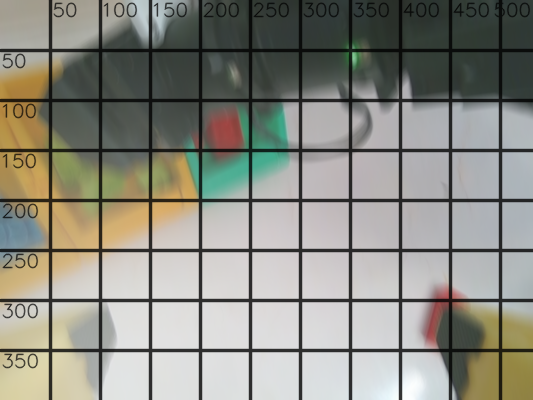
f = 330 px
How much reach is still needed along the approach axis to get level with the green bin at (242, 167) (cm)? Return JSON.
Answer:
{"estimate_cm": 27.1}
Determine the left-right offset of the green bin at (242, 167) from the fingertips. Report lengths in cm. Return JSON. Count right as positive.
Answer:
{"right_cm": -3.1}
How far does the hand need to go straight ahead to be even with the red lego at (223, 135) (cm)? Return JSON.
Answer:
{"estimate_cm": 29.3}
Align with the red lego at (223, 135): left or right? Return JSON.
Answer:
{"estimate": "left"}
